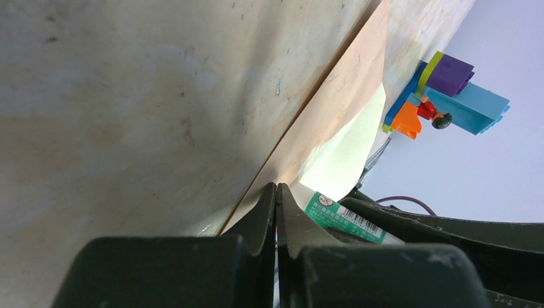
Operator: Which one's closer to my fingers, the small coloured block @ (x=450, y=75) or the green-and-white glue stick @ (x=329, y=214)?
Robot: green-and-white glue stick
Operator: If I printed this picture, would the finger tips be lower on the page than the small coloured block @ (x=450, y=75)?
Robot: yes
